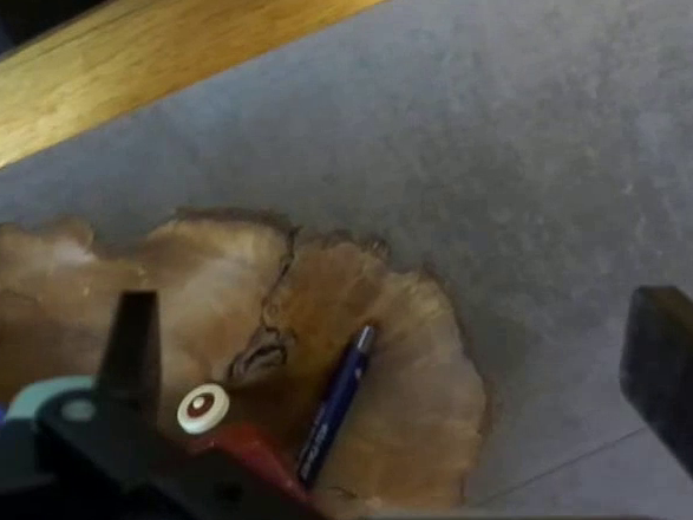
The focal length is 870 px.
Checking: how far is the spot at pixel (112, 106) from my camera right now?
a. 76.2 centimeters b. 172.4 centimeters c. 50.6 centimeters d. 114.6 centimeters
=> d
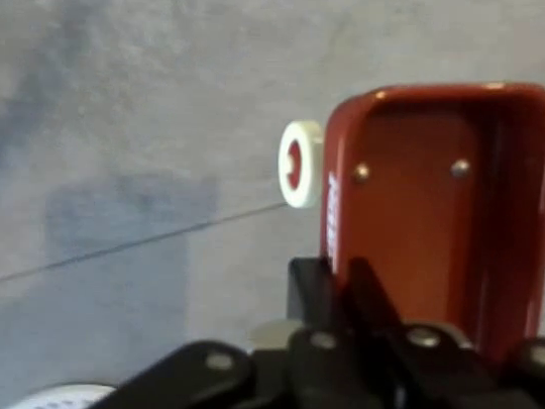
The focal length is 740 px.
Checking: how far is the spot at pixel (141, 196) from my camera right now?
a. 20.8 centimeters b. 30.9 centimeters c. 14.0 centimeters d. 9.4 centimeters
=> b
